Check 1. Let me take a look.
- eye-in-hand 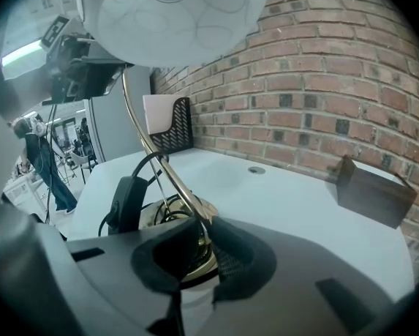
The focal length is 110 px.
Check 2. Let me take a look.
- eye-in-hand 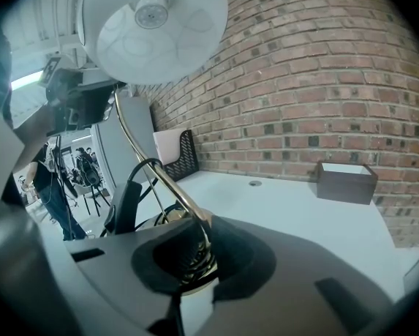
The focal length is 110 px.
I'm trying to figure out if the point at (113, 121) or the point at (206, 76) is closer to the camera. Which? point at (206, 76)
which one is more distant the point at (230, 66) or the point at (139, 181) point at (139, 181)
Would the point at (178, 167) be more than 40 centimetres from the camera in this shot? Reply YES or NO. YES
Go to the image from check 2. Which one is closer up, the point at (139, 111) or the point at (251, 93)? point at (251, 93)
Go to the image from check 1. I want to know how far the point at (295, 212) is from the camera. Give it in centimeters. 18
